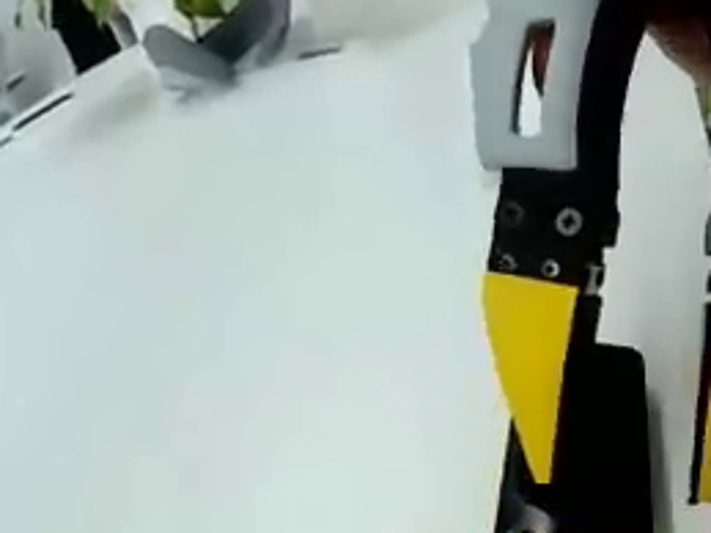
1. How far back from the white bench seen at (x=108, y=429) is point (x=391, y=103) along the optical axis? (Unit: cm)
about 20.2 centimeters
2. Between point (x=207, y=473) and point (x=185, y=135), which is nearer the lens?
point (x=207, y=473)
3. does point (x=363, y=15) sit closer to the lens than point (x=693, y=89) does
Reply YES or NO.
NO
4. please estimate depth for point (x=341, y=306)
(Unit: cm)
about 23.0 centimeters
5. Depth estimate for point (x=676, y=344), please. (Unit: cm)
about 16.7 centimeters
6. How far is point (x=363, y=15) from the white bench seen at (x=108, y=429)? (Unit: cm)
about 51.0 centimeters
